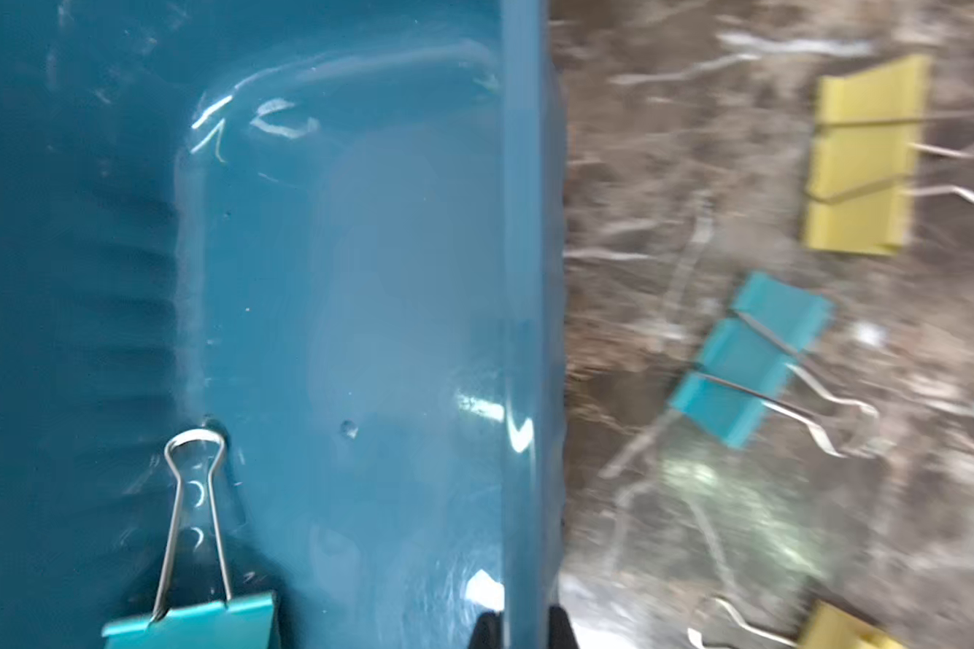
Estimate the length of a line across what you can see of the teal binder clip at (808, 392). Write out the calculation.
Actual size ≈ 6.6 cm
Endpoints: (712, 332), (876, 435)
Size in the image = sqrt((876 - 712)^2 + (435 - 332)^2) = 194 px
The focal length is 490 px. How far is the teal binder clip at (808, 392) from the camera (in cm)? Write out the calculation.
Depth = focal length * actual size / size in the image = 490 * 6.6 / 194 = 16.7 cm
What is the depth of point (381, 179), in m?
0.15
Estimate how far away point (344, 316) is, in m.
0.15
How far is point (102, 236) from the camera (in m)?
0.15
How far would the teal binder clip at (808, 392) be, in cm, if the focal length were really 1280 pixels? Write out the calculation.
Depth = focal length * actual size / size in the image = 1280 * 6.6 / 194 = 43.5 cm
